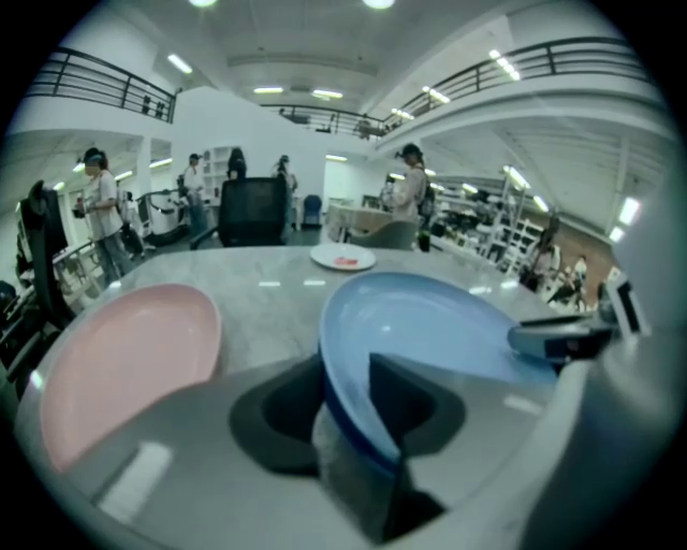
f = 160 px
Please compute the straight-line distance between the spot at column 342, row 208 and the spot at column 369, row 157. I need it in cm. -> 448.6
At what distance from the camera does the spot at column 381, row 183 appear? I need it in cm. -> 554.6
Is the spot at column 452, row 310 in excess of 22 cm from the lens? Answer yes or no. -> No
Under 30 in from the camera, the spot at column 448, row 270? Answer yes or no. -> Yes
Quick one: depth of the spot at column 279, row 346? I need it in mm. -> 154
